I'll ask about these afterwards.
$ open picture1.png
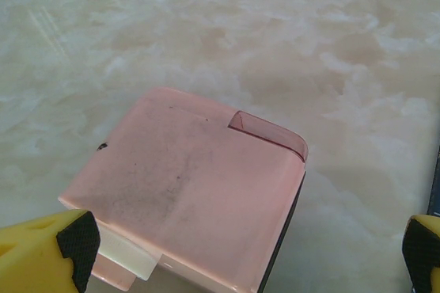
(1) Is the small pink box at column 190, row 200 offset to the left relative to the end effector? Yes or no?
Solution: Yes
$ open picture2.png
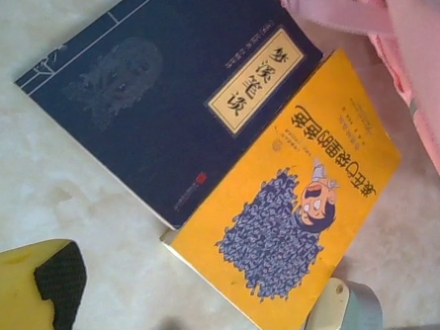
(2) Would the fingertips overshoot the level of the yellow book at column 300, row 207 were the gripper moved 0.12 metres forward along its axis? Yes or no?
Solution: No
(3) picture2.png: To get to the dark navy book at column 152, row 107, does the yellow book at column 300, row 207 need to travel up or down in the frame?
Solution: up
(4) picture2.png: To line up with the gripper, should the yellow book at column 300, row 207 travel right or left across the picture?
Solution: left
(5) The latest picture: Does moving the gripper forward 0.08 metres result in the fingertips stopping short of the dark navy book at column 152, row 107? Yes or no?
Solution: Yes
